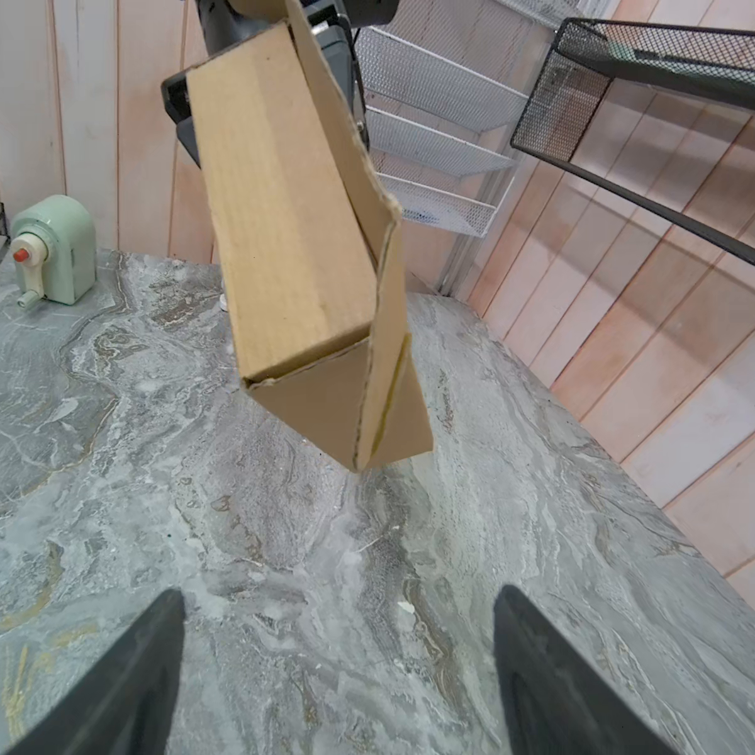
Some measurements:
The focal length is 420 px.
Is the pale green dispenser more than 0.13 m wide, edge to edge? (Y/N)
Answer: N
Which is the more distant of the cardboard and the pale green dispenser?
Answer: the pale green dispenser
